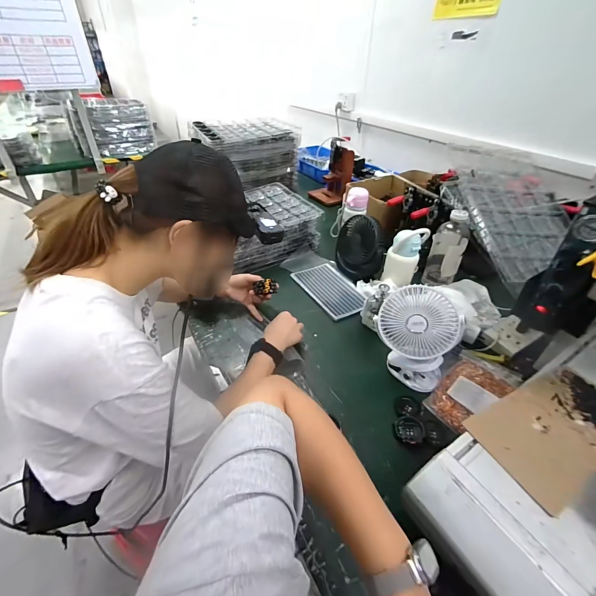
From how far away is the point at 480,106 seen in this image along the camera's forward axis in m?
1.104

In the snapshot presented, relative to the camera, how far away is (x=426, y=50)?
3.970 ft

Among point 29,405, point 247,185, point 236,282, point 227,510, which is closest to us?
point 227,510

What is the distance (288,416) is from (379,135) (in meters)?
1.521

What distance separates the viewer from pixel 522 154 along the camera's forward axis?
37.26 inches

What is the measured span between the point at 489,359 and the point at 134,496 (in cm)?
81.2

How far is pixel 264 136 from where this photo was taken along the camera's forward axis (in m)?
1.270

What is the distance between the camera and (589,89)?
76.8 centimetres

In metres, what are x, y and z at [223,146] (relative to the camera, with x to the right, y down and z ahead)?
(-0.305, -0.619, 1.200)

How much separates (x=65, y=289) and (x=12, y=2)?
6.126 feet

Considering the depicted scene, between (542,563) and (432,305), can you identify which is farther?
(432,305)

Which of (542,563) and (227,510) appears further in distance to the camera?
(542,563)

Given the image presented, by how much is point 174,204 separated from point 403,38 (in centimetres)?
142.1

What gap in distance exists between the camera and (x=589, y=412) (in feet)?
1.563

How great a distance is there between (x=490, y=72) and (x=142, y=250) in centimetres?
127.6

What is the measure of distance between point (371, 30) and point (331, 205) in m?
0.860

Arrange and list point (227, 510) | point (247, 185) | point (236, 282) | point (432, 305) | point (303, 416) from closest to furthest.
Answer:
point (227, 510), point (303, 416), point (432, 305), point (236, 282), point (247, 185)

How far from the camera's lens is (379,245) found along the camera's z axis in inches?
34.00

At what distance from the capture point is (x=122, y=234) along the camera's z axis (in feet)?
1.519

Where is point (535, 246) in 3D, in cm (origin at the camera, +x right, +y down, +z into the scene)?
(60.2, -13.8, 80.4)

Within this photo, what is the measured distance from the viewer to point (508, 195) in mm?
855

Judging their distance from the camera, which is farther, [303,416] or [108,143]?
[108,143]

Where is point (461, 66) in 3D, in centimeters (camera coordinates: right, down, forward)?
(60.5, -86.8, 112.3)
